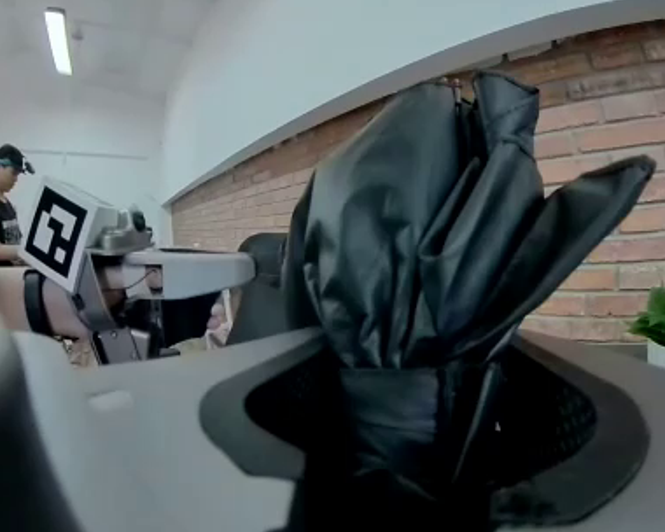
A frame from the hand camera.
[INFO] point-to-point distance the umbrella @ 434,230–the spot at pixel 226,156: 148.3 cm.
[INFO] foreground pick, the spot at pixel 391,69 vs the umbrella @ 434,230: The umbrella @ 434,230.
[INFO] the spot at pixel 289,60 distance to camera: 78.8 cm.
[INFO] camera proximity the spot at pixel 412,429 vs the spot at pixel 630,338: The spot at pixel 412,429.
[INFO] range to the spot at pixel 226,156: 132.5 cm.
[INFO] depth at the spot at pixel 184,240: 304.1 cm.
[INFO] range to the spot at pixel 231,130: 124.4 cm.
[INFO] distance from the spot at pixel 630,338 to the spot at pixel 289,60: 127.5 cm.
